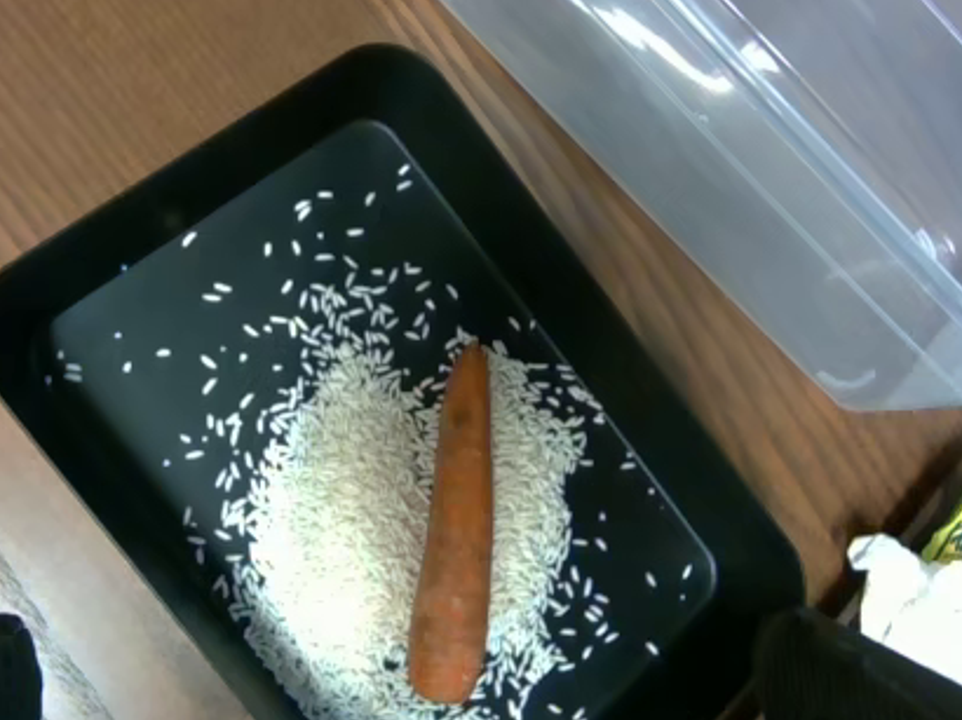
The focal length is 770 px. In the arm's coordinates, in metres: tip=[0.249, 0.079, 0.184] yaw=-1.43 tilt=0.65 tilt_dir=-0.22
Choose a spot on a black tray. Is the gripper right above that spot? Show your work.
Black tray: at (374, 116)
Going straight down, the gripper lands at: (256, 548)
Error right in the picture ≈ 0.040 m
Error up in the picture ≈ 0.169 m
Picture right, in the arm's axes = (cos(yaw), sin(yaw)) = (cos(-1.43), sin(-1.43)) = (0.140, -0.990)
Picture up, in the arm's axes = (-sin(yaw), cos(yaw)) = (0.990, 0.140)
Move = error right × picture right + error up × picture up = 0.040 × (0.140, -0.990) + 0.169 × (0.990, 0.140) = (0.173, -0.016) m
New position = tip + move = (0.249, 0.079) + (0.173, -0.016) = (0.422, 0.063) m
Distance to move = √(0.173² + (-0.016)²) = 0.174 m
Lined up (within 0.02 m)? 0.174 ≥ 0.02, so no
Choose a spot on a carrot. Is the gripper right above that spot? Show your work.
Carrot: at (451, 601)
Going straight down, the gripper lands at: (256, 548)
Error right in the picture ≈ 0.065 m
Error up in the picture ≈ -0.017 m
Picture right, in the arm's axes = (cos(yaw), sin(yaw)) = (cos(-1.43), sin(-1.43)) = (0.140, -0.990)
Picture up, in the arm's axes = (-sin(yaw), cos(yaw)) = (0.990, 0.140)
Move = error right × picture right + error up × picture up = 0.065 × (0.140, -0.990) + (-0.017) × (0.990, 0.140) = (-0.008, -0.067) m
New position = tip + move = (0.249, 0.079) + (-0.008, -0.067) = (0.241, 0.012) m
Distance to move = √((-0.008)² + (-0.067)²) = 0.067 m
Lined up (within 0.02 m)? 0.067 ≥ 0.02, so no
